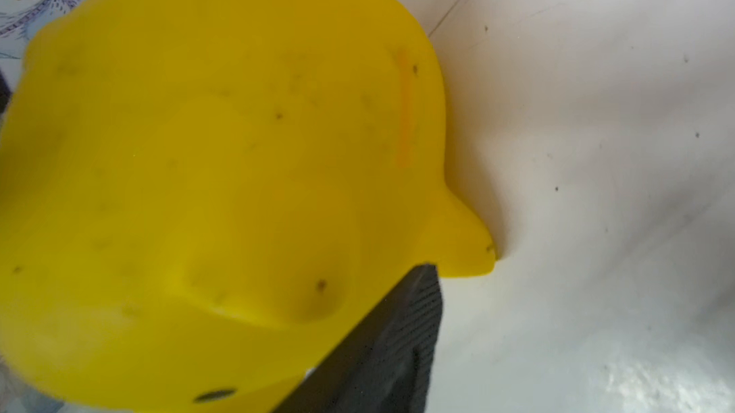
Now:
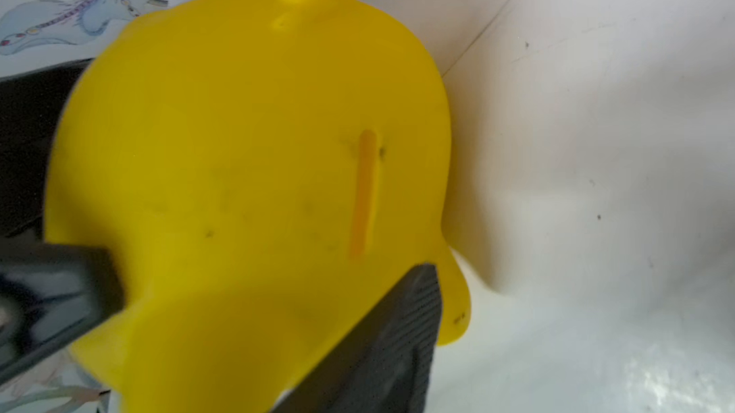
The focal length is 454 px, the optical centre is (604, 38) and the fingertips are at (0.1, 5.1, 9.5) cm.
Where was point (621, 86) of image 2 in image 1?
[578, 59]
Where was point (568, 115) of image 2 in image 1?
[530, 90]
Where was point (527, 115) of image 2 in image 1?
[492, 91]
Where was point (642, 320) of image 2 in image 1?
[600, 281]
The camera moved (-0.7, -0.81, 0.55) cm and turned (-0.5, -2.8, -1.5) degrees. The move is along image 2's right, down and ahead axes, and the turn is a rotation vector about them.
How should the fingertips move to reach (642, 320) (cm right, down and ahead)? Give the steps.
In image 1: (600, 281)
Lens distortion: small
Without the rotation = (600, 281) rotated by (0.5, 2.8, 1.5) degrees = (616, 276)
Parallax in y = 276 − 320 = -44 px
Pixels from centre = 276 − 38 = 238 px
Depth = (focal length × move down − pixels from centre × move ahead) ÷ parallax = (454 × (-0.81) − 238 × 0.55) ÷ (-44) = (-367.74 − 130.9) ÷ (-44) = -498.64 ÷ (-44) = 11.3 cm
Right of the camera ≈ 1.0 cm
Down from the camera ≈ 6.6 cm
From the fingertips = (right, down, depth) − fingertips = (1.0, 6.6, 11.3) − (0.1, 5.1, 9.5) = (0.9, 1.5, 1.8) cm
Between the fingers? no
